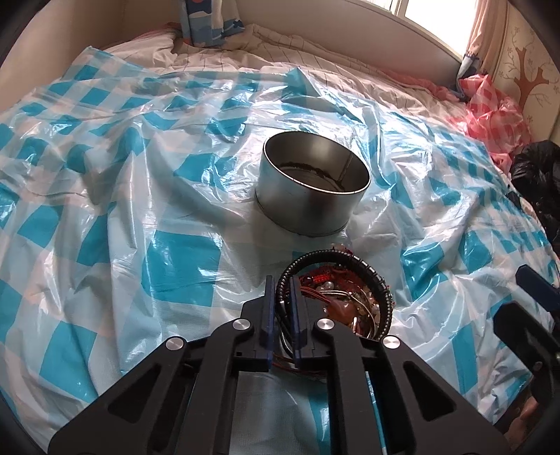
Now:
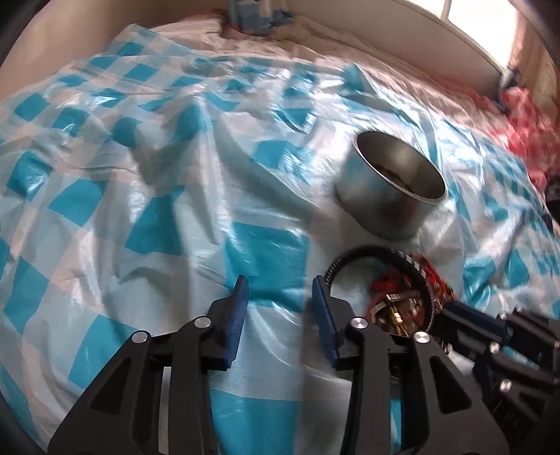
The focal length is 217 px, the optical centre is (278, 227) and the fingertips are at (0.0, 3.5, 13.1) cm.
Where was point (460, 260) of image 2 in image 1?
[396, 249]
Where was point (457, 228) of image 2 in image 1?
[392, 217]
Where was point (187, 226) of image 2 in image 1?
[114, 236]
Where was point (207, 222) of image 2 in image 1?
[129, 230]
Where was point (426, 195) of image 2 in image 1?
[352, 188]
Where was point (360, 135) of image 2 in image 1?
[272, 138]
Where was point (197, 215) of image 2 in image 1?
[123, 225]
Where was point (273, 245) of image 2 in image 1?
[188, 249]
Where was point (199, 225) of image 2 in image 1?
[123, 233]
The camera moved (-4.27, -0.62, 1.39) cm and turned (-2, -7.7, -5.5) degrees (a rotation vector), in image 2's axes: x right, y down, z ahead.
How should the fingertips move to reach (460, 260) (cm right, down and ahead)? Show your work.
In image 1: (396, 249)
Lens distortion: too large to triangulate
Estimated depth ≈ 14.8 cm
Right of the camera ≈ 17.2 cm
Down from the camera ≈ 3.1 cm
Offset = (right, down, depth) − fingertips = (17.2, 3.1, 14.8) − (0.0, 3.5, 13.1) = (17.2, -0.4, 1.7) cm
Would the fingertips close on that exact spot? no
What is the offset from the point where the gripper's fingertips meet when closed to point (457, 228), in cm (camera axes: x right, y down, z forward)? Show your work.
In image 1: (392, 217)
Lens distortion: too large to triangulate
Estimated depth ≈ 16.1 cm
Right of the camera ≈ 18.0 cm
Down from the camera ≈ 0.1 cm
Offset = (right, down, depth) − fingertips = (18.0, 0.1, 16.1) − (0.0, 3.5, 13.1) = (18.0, -3.4, 3.0) cm
Would the fingertips close on that exact spot? no
